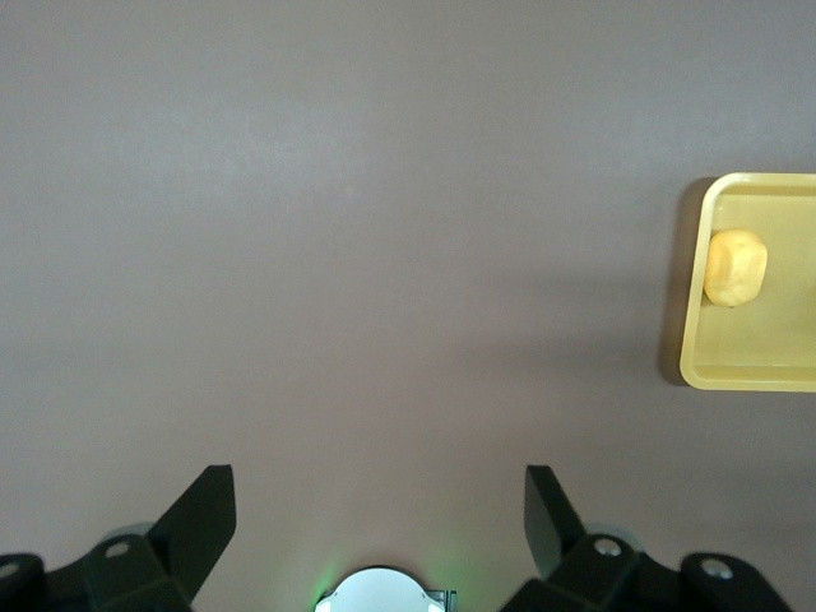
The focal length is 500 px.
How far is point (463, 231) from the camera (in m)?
0.579
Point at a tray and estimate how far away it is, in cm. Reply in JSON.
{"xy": [751, 376], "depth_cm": 59.7}
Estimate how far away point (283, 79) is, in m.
0.548
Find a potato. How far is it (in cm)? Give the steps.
Position in the image: (736, 269)
Opposite edges: (729, 306), (741, 229)
Apparent size = sqrt((741 - 729)^2 + (306 - 229)^2) = 78 px
Real size: about 8.7 cm
Distance from the camera = focal length * real size / apparent size = 500 * 8.7 / 78 = 55.8 cm
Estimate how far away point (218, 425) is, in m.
0.637
